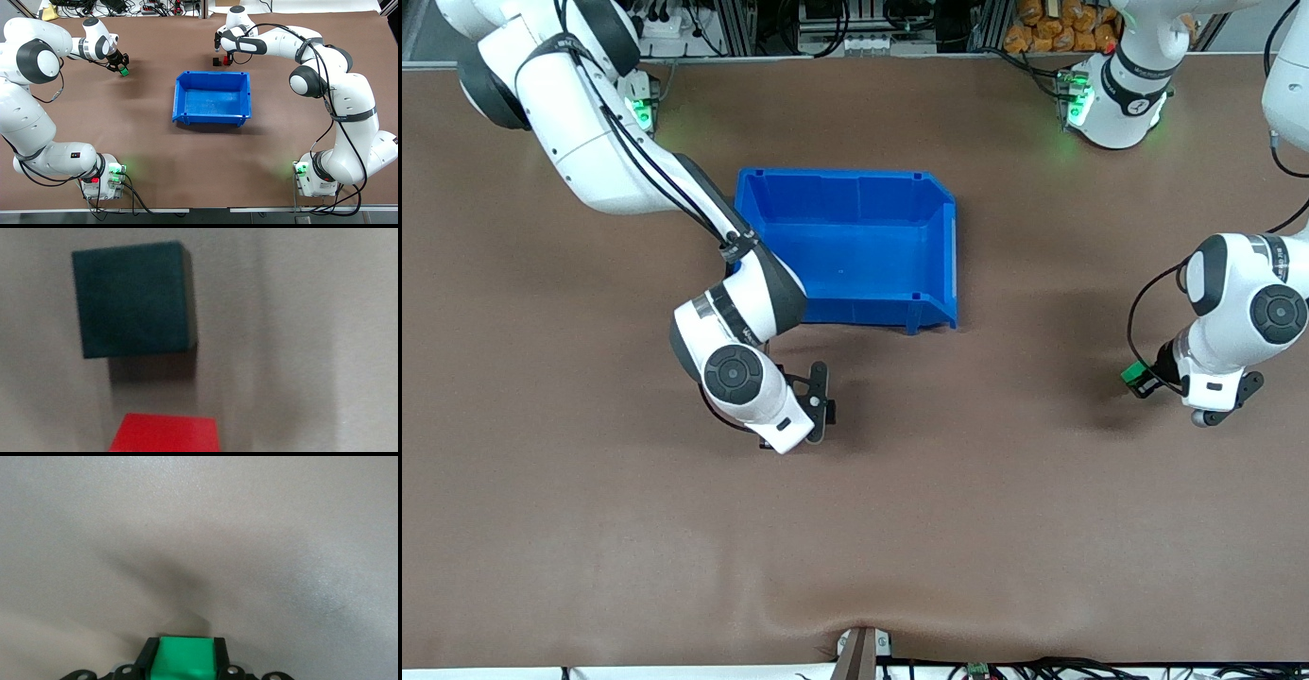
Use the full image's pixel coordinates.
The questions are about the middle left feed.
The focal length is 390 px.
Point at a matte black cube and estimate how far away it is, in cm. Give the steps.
Position in the image: (133, 298)
Edges: (130, 246), (141, 355)
Apparent span = sqrt((141 - 130)^2 + (355 - 246)^2) = 110 px
Physical span ≈ 3.1 cm
Depth = focal length * physical span / apparent span = 390 * 3.1 / 110 = 11.0 cm
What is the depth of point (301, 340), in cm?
15.2
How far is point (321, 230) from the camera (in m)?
0.146
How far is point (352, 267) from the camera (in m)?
0.147
